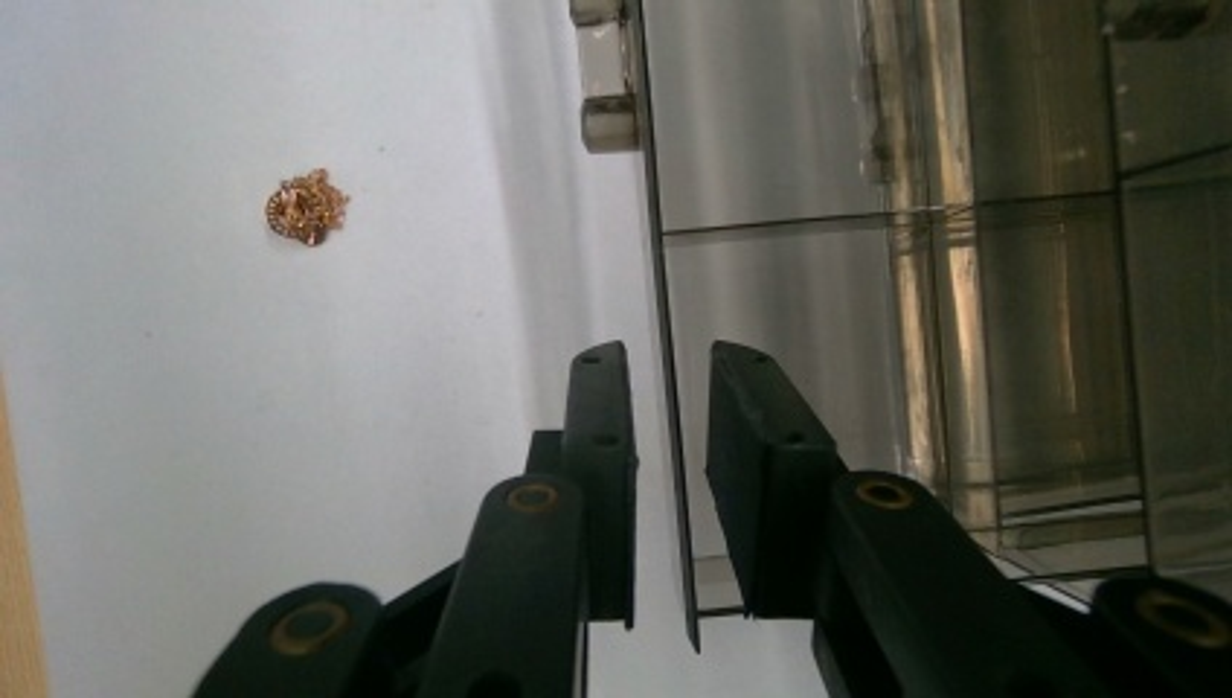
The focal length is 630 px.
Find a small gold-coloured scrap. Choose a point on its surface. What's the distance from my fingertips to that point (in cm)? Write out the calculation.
Where the fingertips would meet: at (664, 385), depth ≈ 11.2 cm
Small gold-coloured scrap: at (306, 207), depth ≈ 16.4 cm
Ahead = object depth - fingertip depth = 16.4 - 11.2 = 5.2 cm
Right of the fingertips ≈ -8.9 cm
Down from the fingertips ≈ -4.3 cm
Straight-line distance = √(ahead² + right² + down²) = √(5.2² + (-8.9)² + (-4.3)²) = 11.2 cm
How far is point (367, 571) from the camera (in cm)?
17.0
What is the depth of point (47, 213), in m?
0.16
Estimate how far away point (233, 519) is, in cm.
16.7
